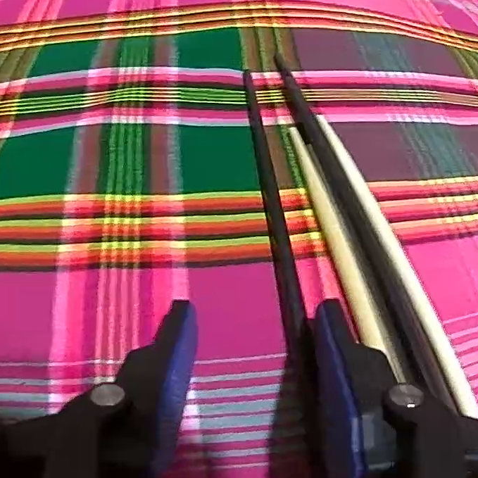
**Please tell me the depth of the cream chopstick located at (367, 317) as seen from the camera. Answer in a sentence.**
It's about 12.8 centimeters away.

